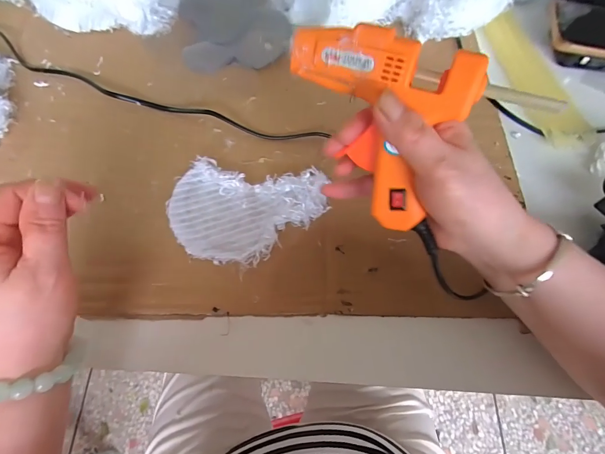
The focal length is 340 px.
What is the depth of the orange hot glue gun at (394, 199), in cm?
21.8
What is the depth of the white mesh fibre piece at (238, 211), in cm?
29.7
